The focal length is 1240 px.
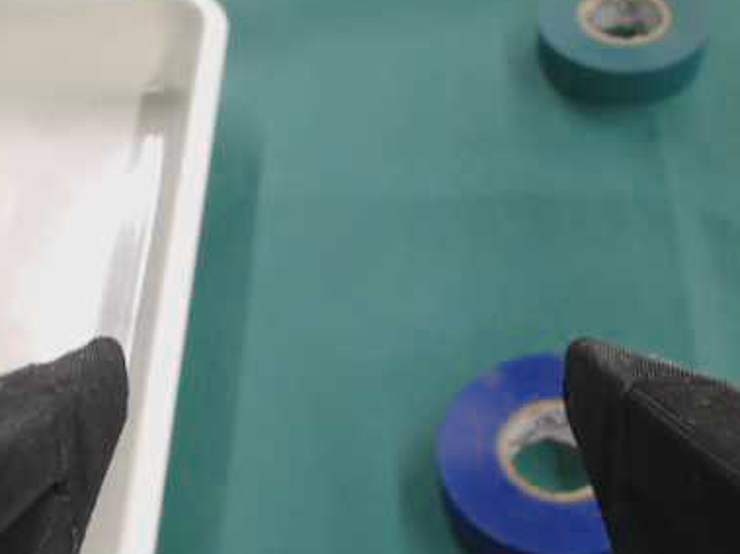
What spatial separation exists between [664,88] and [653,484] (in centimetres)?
40.5

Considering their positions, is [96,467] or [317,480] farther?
[317,480]

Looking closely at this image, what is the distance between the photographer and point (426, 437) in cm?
41.7

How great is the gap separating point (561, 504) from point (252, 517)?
99 millimetres

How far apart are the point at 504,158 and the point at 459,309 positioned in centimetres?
8.0

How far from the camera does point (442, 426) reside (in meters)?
0.40

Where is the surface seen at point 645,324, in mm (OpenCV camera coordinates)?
(98, 17, 444)

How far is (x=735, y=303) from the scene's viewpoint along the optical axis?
17.66 inches

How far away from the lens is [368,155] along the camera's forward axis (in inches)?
19.92

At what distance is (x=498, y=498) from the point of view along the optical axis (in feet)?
1.24

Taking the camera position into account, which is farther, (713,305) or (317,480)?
(713,305)

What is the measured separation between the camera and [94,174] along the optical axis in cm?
50.3

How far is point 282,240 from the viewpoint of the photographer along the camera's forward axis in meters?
0.48

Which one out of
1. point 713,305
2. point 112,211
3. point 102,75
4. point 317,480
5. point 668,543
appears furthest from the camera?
point 102,75

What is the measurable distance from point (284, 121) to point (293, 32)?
0.06 meters

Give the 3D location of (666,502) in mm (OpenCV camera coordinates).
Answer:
(31, 23, 129)

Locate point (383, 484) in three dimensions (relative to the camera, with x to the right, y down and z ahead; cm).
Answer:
(0.5, 6.8, 40.5)

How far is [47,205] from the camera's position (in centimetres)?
49.2

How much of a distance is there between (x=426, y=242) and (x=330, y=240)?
37mm

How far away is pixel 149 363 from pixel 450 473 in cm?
10.0

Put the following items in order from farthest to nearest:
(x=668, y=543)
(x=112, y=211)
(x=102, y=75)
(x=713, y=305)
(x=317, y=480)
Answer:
(x=102, y=75), (x=112, y=211), (x=713, y=305), (x=317, y=480), (x=668, y=543)

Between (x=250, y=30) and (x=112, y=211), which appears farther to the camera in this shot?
(x=250, y=30)

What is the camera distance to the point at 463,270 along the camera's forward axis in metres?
0.46
